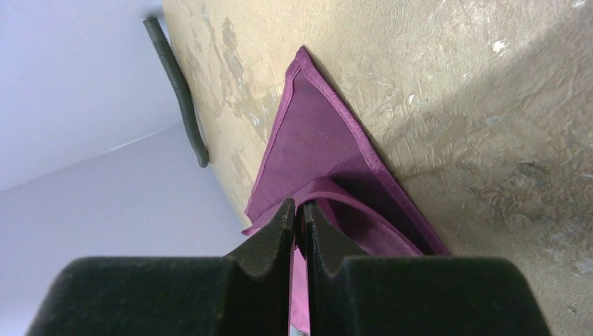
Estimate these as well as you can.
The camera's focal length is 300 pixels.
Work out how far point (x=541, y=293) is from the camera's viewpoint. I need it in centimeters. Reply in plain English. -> 10.2 centimeters.
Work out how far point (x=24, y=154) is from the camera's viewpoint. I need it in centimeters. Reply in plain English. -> 61.5 centimeters.
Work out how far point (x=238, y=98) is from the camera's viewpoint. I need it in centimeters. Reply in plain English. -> 30.1 centimeters.
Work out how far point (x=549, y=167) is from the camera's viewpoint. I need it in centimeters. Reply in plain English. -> 8.2 centimeters.
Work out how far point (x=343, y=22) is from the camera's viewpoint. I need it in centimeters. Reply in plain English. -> 12.4 centimeters.
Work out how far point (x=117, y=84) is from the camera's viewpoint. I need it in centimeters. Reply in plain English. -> 56.3 centimeters.
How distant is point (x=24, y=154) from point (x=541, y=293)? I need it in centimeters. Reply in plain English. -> Close to 83.1 centimeters.
